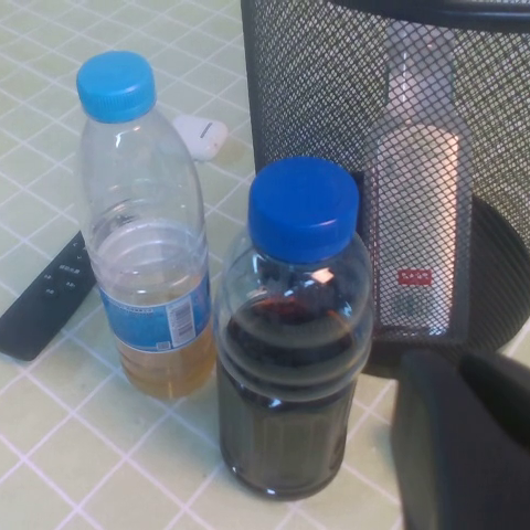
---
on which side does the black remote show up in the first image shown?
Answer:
left
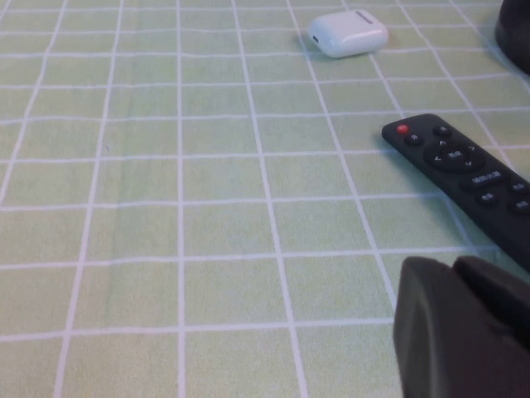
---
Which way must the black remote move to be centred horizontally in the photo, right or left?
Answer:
left
